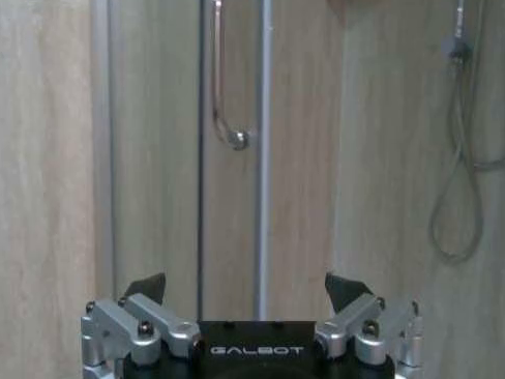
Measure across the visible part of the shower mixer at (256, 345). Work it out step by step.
Actual size ≈ 16.0 cm
Endpoints: (82, 345), (421, 345)
Size in the image = 421 - 82 = 339 px
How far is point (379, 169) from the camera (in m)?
1.10
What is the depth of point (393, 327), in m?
0.14
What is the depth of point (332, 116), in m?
1.20
